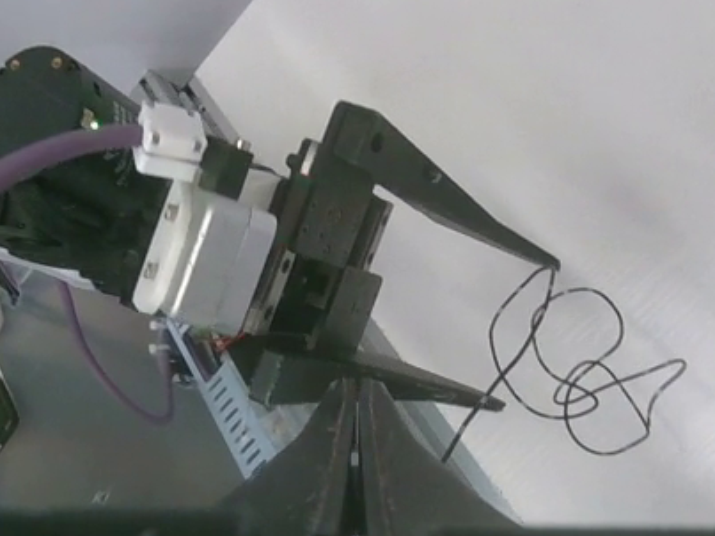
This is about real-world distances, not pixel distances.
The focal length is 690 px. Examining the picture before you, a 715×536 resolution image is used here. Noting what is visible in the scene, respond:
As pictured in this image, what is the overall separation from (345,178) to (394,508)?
211 millimetres

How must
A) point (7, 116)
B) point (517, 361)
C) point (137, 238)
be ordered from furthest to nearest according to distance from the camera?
1. point (517, 361)
2. point (137, 238)
3. point (7, 116)

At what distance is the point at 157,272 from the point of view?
21.9 centimetres

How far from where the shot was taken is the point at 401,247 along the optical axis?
0.530m

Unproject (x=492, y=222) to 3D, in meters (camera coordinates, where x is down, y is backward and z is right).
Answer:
(-0.019, -0.303, 0.059)

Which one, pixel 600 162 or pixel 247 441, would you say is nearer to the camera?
pixel 600 162

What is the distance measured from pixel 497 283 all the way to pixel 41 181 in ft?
1.007

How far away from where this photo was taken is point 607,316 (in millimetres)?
432

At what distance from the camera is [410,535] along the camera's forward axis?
0.069 m

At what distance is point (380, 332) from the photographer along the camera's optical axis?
1.707 feet

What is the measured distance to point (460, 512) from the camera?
77 millimetres

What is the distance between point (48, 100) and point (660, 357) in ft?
1.147

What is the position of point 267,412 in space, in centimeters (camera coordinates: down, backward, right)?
(11.7, -55.5, -7.3)

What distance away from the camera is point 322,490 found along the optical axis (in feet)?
0.276

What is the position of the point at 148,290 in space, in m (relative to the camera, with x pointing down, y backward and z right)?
(0.007, -0.224, -0.068)

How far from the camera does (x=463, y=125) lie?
53.1 cm

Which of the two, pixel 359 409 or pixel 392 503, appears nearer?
pixel 392 503

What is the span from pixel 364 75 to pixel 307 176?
0.358 metres

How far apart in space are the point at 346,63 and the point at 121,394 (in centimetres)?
36.9

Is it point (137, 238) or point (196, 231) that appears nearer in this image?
point (196, 231)

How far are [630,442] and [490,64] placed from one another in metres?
0.294

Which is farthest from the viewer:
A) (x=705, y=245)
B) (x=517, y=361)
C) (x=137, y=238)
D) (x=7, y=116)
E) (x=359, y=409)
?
(x=517, y=361)

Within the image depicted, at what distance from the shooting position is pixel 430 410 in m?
0.481
